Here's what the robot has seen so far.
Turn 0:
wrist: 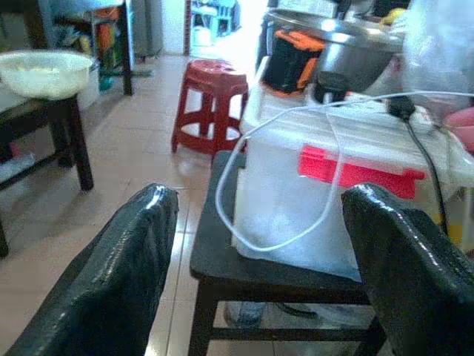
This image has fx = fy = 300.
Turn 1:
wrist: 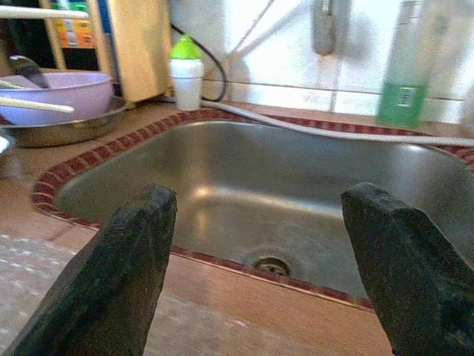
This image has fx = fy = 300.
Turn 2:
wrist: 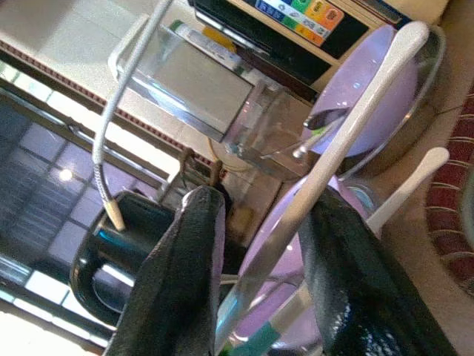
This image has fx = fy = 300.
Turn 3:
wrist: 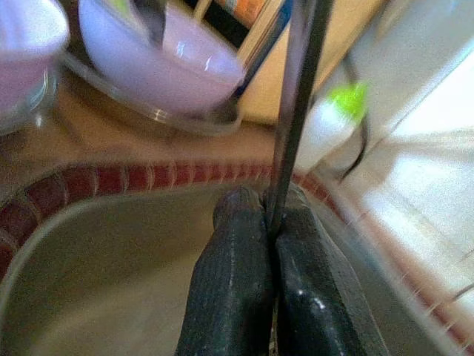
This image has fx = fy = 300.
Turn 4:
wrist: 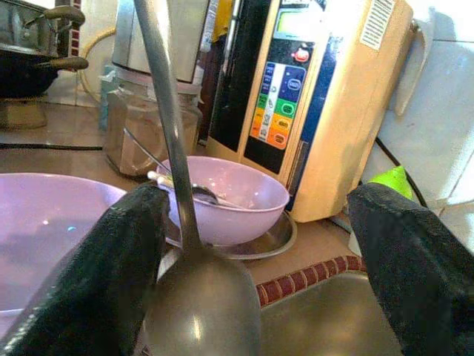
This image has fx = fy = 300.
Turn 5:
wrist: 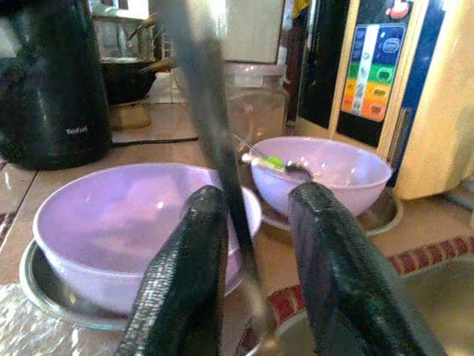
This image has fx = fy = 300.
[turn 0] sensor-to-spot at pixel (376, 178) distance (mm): 344
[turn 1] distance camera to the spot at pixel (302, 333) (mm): 133
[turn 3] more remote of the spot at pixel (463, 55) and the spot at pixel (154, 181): spot at pixel (463, 55)
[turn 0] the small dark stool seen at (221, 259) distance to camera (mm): 482
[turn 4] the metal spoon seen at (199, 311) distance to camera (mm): 94
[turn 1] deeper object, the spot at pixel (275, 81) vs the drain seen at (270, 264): spot at pixel (275, 81)
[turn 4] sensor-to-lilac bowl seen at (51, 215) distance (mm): 221
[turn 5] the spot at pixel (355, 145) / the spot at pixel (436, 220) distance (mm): 122
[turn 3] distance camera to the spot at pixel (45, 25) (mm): 135
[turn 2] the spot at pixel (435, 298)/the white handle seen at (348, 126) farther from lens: spot at pixel (435, 298)
